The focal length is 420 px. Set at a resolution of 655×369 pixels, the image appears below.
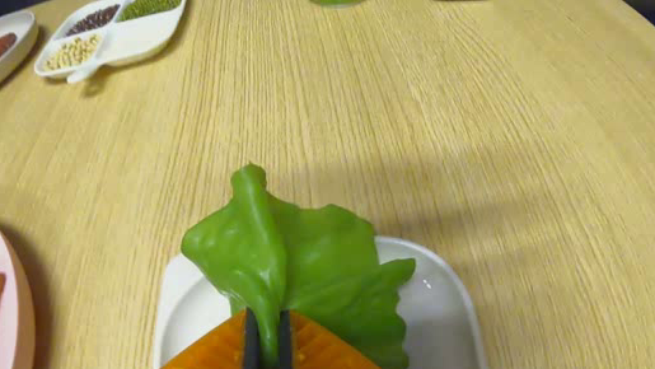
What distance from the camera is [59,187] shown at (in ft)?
0.805

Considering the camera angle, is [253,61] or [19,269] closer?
[19,269]

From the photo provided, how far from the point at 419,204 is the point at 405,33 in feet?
0.558

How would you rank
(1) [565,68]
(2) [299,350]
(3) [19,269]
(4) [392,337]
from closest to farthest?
1. (2) [299,350]
2. (4) [392,337]
3. (3) [19,269]
4. (1) [565,68]

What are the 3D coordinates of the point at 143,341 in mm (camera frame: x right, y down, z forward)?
(-89, 93, 182)

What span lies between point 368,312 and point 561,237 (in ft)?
0.389

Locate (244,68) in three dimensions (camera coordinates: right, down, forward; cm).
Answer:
(-6.1, -10.0, 29.7)

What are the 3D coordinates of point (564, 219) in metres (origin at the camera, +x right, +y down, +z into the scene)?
(0.131, 0.025, 0.204)

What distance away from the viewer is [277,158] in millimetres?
245

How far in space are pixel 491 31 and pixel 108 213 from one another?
32.1 cm

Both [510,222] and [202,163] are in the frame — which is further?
[202,163]

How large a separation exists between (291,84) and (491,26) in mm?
178

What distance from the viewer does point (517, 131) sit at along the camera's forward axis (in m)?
0.242

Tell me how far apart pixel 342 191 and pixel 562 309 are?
0.139 m

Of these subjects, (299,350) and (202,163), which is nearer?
(299,350)

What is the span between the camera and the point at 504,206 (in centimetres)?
21.3

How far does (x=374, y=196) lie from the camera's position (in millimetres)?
225

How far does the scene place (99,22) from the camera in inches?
14.10

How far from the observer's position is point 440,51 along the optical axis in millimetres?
290

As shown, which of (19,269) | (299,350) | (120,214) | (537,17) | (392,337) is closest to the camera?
(299,350)

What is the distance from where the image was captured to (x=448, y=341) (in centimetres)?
16.4

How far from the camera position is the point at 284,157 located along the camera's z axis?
246 mm

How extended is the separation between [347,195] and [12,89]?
14.23 inches
